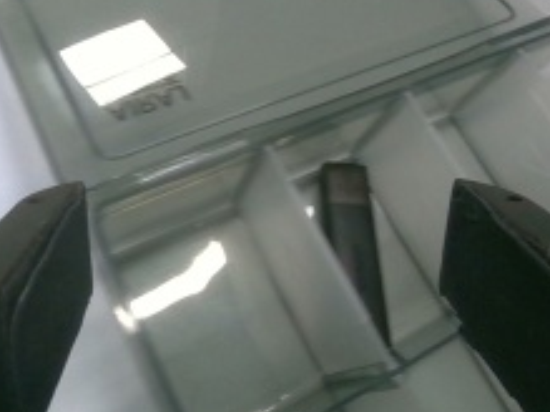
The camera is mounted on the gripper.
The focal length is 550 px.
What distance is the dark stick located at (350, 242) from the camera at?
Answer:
18 cm.
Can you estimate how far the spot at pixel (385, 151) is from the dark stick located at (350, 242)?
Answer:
3 cm.
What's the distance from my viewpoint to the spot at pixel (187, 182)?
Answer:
14 cm.
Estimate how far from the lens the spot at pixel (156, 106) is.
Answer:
18 cm.
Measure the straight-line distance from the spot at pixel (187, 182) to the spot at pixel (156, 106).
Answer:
5 cm.
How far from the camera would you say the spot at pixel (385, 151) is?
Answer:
18 cm.
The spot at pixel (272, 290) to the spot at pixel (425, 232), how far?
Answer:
5 cm.
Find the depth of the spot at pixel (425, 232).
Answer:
18 cm.
